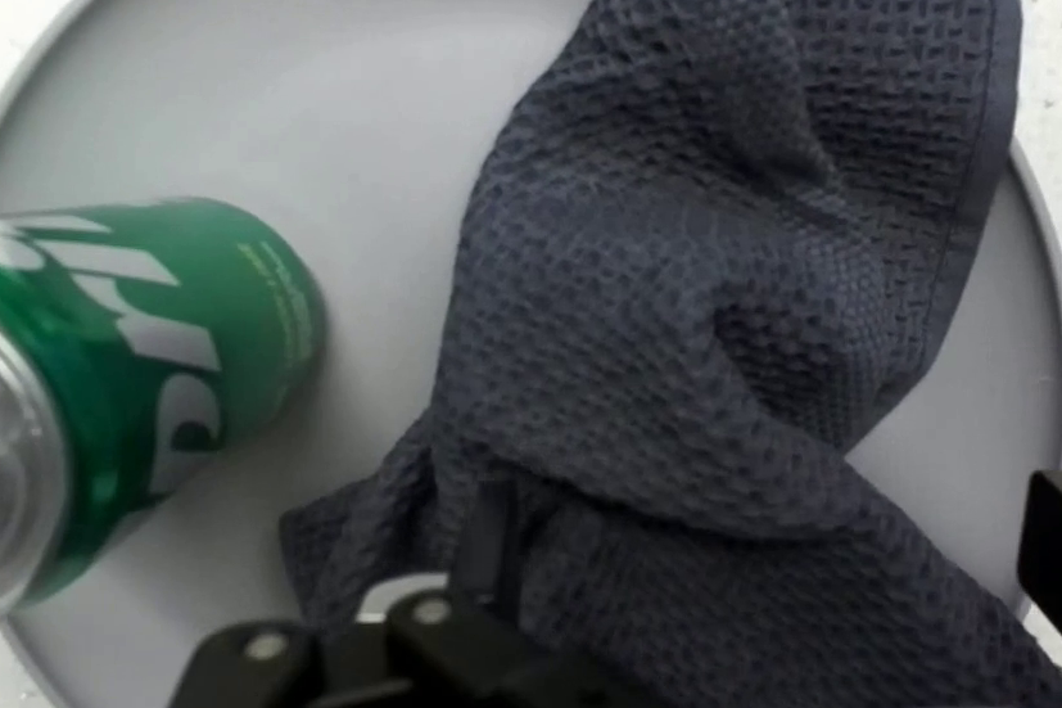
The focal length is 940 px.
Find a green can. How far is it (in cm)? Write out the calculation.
Position in the image: (99, 366)
Endpoints: (25, 215), (57, 592)
Size in pixels = √((57 − 25)² + (592 − 215)²) = 378 px
True size ≈ 5.7 cm
Distance from the camera = focal length × true size ÷ size in pixels = 940 × 5.7 ÷ 378 = 14.2 cm
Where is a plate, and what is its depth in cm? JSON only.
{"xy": [343, 85], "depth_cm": 20.8}
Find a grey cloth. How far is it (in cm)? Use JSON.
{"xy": [614, 291], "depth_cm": 18.4}
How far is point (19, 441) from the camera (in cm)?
12.2
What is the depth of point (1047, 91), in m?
0.214
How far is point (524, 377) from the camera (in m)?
0.192
